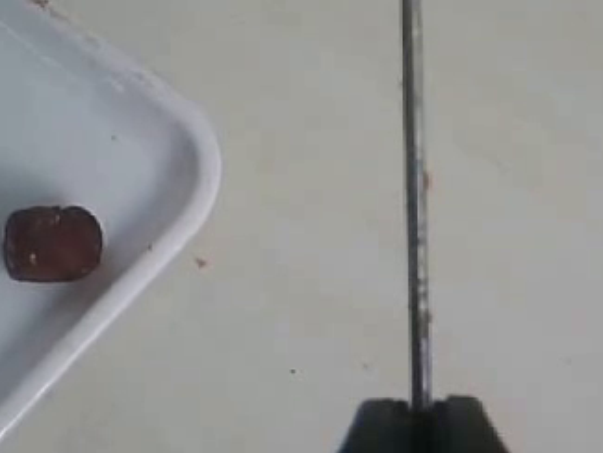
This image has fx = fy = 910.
How far away from the viewer does the spot at x=154, y=277 sit (millimeters)?
274 mm
Find the distance between the spot at x=559, y=435 and the camera. Use millimeters.
259 mm
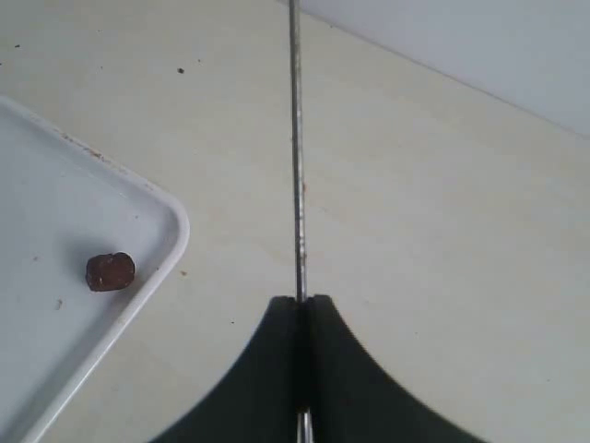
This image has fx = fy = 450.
How far away from the viewer does the spot at x=226, y=61 sit (millimeters)?
355 mm
Find the distance between the spot at x=398, y=288 and the camera. Use millimeters.
281 mm
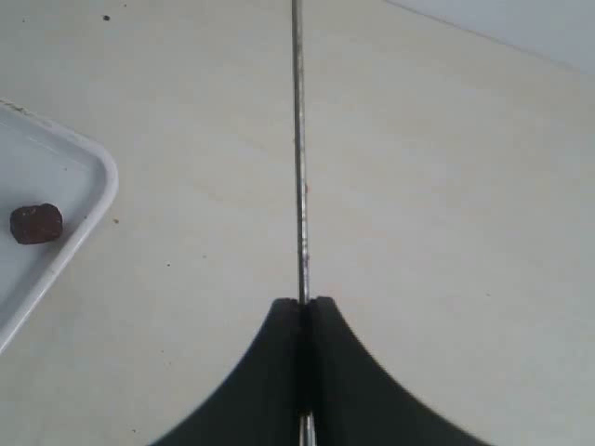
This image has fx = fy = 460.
How far away from the viewer does the spot at x=277, y=81 sit (millimeters)?
321 mm
Find the distance between the spot at x=184, y=267 and the camera. Use millimeters.
265 mm
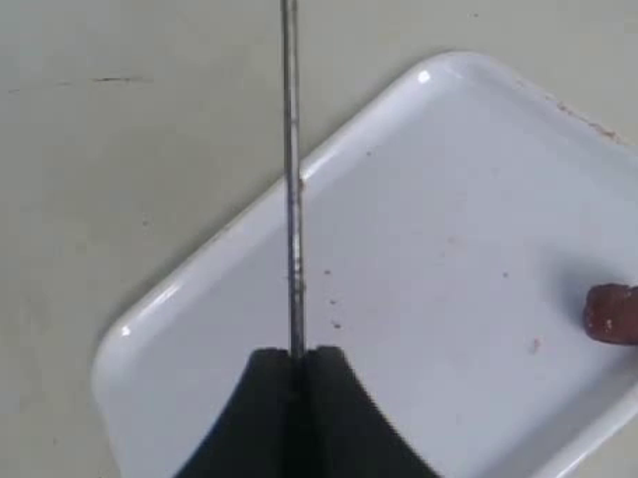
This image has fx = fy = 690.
How far away from the viewer does the spot at x=481, y=13 sit (millimeters)?
377 mm
Find the distance between the spot at x=174, y=344 and the camera. Use millimeters.
352 mm
